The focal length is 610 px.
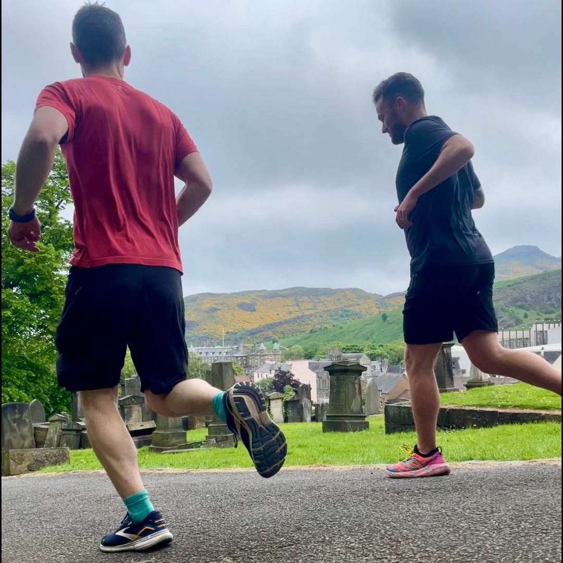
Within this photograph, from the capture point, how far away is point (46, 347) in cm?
1922

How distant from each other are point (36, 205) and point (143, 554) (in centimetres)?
1979

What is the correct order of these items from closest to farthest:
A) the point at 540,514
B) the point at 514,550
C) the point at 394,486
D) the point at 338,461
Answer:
1. the point at 514,550
2. the point at 540,514
3. the point at 394,486
4. the point at 338,461

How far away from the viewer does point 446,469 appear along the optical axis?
127 inches

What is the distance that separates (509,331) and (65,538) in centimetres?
1321

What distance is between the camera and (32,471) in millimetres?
9547

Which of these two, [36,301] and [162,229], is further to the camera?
[36,301]

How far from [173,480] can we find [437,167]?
3900mm

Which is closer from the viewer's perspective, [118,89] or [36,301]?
[118,89]

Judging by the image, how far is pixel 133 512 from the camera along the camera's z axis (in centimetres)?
215

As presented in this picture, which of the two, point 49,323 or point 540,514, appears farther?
point 49,323

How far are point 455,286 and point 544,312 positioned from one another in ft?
24.6

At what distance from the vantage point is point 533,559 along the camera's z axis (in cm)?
165

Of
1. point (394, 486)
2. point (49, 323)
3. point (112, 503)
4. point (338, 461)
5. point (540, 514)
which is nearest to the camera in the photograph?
point (540, 514)

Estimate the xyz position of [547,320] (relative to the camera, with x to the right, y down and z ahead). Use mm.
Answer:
(2292, 334, 5250)

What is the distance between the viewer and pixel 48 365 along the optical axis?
19750 mm

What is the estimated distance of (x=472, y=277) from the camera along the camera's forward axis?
9.43 ft

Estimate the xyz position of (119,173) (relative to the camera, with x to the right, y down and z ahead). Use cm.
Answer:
(-59, -39, 221)

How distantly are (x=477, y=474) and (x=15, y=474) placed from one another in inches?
322

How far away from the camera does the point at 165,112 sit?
246 centimetres

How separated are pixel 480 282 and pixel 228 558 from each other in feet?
5.64

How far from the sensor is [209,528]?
95.0 inches

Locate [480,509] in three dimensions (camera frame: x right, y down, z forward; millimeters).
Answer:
(744, 849, 2273)
